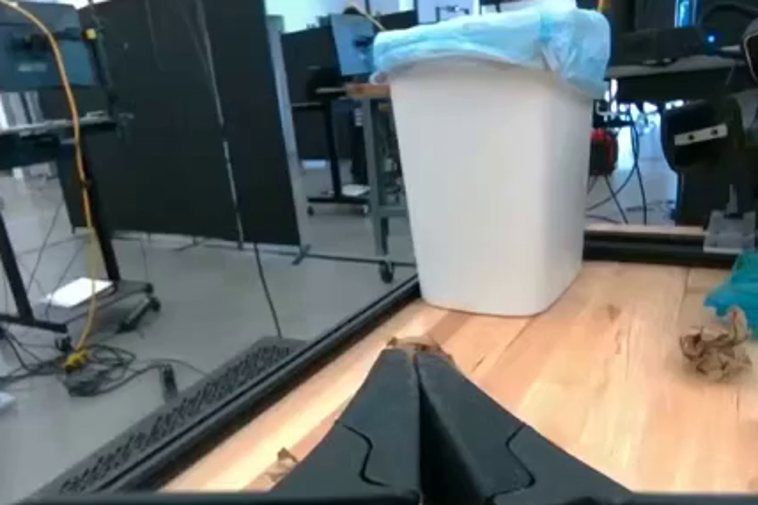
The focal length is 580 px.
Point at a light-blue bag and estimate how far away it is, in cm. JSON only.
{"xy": [546, 38], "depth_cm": 49.4}
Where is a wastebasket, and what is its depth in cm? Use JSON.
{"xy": [495, 75], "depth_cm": 51.2}
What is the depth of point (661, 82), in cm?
102.8
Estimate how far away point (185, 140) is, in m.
3.73
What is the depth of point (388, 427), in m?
0.07
